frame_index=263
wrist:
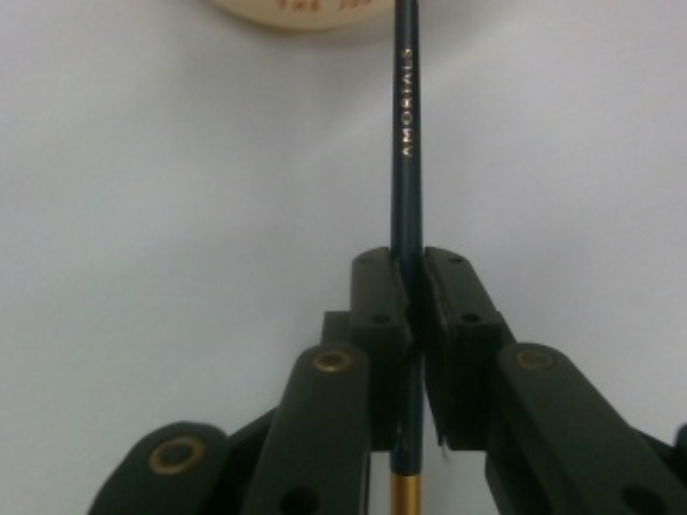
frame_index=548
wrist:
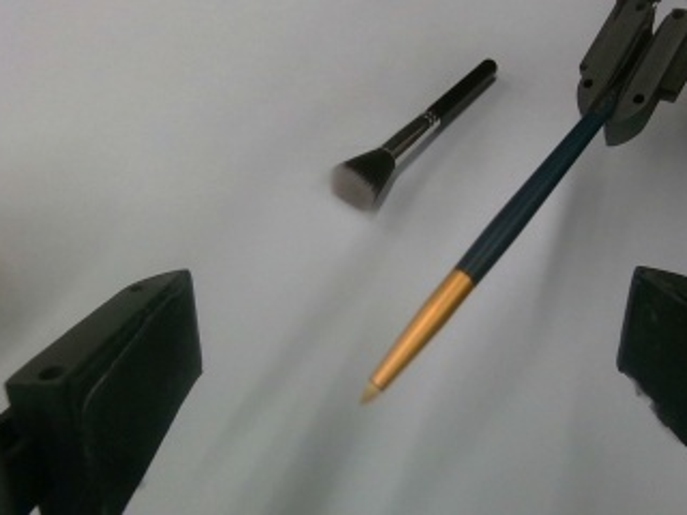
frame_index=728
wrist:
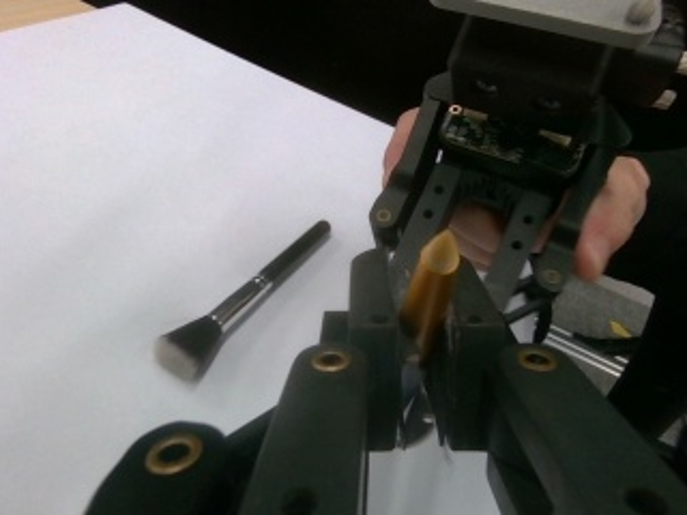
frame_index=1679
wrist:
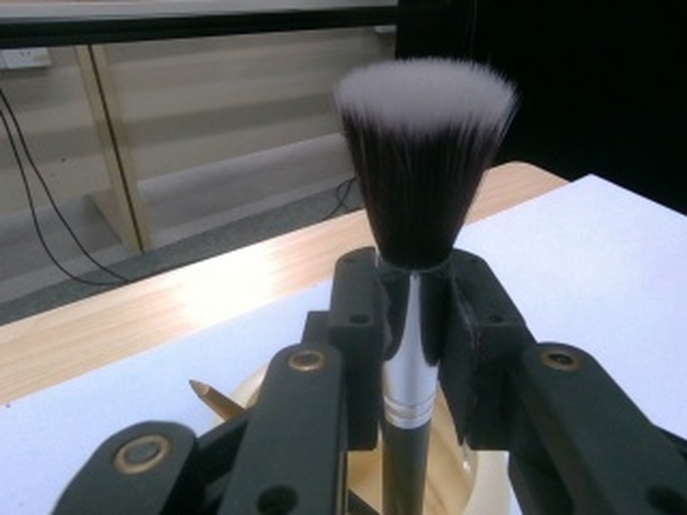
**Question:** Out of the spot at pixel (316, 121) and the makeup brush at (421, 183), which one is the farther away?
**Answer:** The spot at pixel (316, 121).

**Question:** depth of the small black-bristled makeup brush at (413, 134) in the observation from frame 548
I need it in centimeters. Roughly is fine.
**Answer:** 25 centimeters.

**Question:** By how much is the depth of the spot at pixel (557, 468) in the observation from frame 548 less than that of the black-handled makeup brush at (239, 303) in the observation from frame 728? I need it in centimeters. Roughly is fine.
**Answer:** 10 centimeters.

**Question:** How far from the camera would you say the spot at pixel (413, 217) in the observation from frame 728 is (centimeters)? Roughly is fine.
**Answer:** 16 centimeters.

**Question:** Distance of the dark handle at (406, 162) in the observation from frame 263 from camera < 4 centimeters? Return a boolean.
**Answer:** False

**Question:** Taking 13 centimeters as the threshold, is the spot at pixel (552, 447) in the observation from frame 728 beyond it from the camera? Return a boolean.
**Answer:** False

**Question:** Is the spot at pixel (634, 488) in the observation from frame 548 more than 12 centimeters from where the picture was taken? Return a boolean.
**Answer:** True

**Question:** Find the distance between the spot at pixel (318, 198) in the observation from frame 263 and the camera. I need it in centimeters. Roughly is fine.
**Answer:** 14 centimeters.

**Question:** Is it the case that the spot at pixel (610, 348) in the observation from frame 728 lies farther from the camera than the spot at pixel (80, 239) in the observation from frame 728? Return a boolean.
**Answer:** True

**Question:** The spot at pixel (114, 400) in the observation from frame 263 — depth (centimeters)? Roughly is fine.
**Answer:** 13 centimeters.

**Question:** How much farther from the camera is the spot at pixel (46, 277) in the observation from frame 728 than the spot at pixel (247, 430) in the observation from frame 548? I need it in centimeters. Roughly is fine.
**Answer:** 9 centimeters.

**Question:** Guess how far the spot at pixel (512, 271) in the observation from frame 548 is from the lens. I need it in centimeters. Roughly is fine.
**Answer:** 21 centimeters.

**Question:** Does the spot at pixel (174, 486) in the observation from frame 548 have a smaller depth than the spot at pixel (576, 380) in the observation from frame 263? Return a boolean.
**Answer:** False

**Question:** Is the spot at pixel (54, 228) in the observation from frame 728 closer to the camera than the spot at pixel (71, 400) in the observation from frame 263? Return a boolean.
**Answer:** False

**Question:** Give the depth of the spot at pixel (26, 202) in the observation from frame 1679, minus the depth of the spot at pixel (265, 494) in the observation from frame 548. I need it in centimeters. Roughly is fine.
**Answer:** 104 centimeters.

